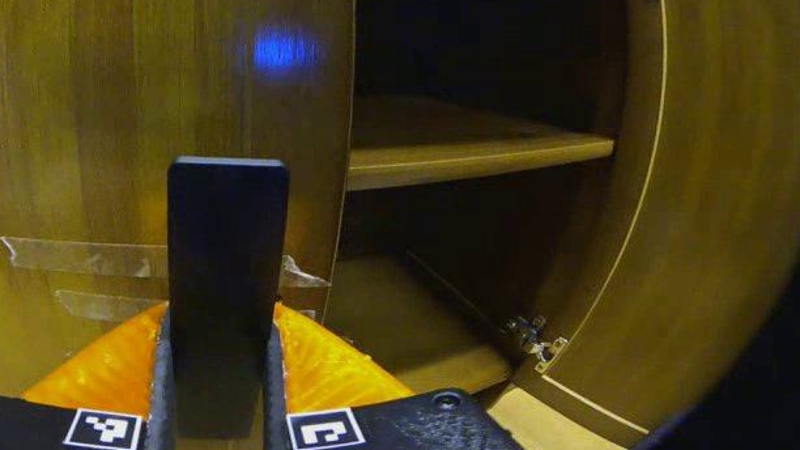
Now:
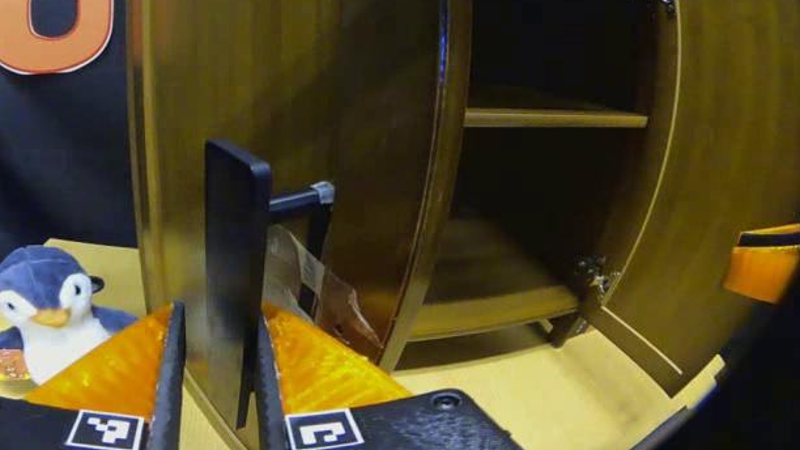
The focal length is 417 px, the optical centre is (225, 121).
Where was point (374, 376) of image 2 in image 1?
on the gripper
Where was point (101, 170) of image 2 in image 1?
out of view
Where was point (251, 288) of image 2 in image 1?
on the gripper
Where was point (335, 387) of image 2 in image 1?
on the gripper
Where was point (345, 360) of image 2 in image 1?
on the gripper
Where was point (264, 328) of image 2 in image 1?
on the gripper
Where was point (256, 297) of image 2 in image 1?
on the gripper
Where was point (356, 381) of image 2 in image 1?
on the gripper
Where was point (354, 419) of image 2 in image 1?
on the gripper
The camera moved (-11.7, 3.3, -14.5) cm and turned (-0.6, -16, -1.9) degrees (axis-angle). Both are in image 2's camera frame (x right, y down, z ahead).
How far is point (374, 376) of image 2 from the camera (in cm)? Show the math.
Match in image 1: it moves with the camera, so can't triangulate
Depth by eye ≈ 8.2 cm
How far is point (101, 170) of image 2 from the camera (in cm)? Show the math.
Match in image 1: out of view, so can't triangulate
Depth by eye ≈ 78.5 cm
